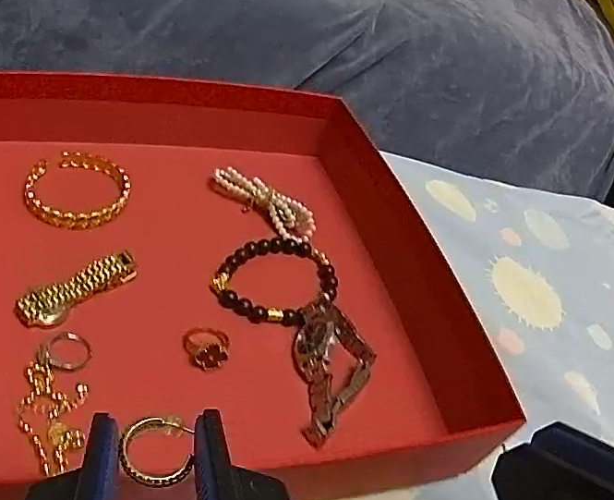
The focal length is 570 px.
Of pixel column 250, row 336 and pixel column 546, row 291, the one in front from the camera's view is pixel column 250, row 336.
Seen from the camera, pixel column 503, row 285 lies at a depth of 381 mm.
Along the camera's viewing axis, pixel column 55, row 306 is 234 mm out.
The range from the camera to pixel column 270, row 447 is 230 mm.
